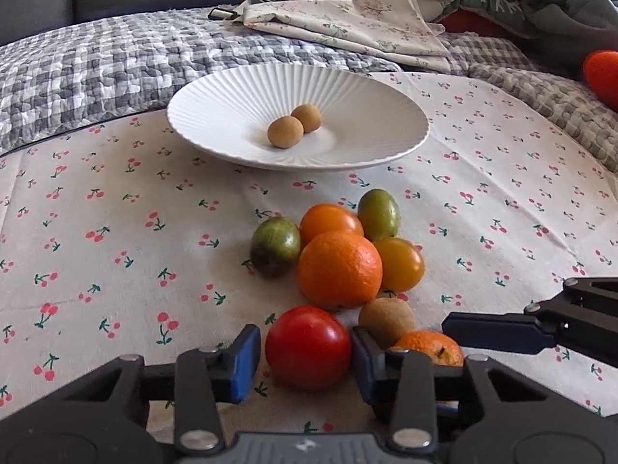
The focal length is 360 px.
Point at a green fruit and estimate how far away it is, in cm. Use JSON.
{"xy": [275, 243], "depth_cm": 18.8}
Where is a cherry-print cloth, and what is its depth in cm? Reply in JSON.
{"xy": [87, 247], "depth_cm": 20.4}
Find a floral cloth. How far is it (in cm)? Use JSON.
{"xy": [383, 25], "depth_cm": 50.7}
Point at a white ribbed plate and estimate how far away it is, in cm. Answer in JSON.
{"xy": [225, 113], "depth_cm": 29.8}
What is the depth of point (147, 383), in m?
0.09
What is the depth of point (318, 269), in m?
0.17
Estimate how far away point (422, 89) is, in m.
0.41
